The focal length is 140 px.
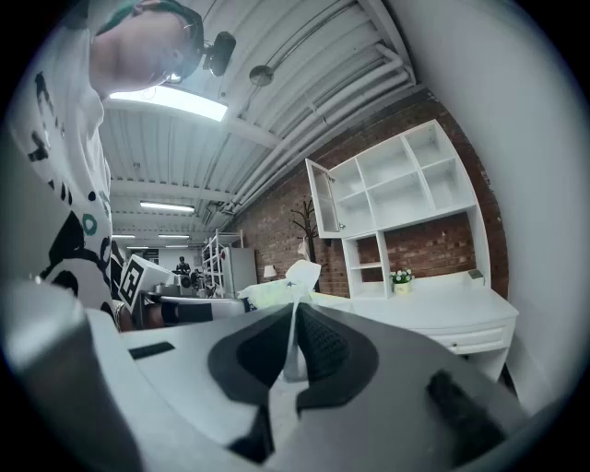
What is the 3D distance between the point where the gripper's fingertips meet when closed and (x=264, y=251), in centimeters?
260.9

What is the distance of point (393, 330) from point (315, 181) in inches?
43.47

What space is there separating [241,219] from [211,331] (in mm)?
3728

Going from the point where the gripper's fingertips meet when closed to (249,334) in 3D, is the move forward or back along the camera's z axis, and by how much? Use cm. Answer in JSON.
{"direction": "back", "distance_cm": 4.6}

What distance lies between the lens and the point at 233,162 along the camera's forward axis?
2.203 m

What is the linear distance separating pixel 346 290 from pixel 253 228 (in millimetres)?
2259

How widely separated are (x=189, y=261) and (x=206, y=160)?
3.887 m

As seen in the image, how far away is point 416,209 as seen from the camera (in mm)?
901

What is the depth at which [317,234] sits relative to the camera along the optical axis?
5.189ft

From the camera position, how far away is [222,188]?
2.922m

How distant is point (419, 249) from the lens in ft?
3.034

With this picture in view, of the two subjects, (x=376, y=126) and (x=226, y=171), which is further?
(x=226, y=171)

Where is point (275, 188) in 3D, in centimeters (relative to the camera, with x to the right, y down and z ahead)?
(-38.9, -84.6, 241.1)

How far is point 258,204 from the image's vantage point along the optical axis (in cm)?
282.8

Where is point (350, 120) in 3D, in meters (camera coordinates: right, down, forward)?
(0.622, -1.334, 1.280)

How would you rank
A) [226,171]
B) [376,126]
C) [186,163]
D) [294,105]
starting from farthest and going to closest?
[226,171]
[186,163]
[294,105]
[376,126]

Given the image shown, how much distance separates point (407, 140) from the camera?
2.505 ft

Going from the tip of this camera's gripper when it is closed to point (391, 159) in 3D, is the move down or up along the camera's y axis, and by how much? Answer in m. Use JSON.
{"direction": "up", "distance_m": 0.723}

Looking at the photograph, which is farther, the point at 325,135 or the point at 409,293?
the point at 325,135

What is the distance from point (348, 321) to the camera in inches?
2.82

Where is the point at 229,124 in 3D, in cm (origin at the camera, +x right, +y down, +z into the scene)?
(-80.3, -131.5, 130.0)

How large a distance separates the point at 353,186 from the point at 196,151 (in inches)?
92.66

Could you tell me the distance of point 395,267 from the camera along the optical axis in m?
1.064

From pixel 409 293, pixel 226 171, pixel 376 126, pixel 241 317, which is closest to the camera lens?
pixel 241 317

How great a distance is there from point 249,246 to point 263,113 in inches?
99.93

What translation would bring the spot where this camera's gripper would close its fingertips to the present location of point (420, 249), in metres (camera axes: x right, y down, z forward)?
(1.023, 0.060, 0.813)
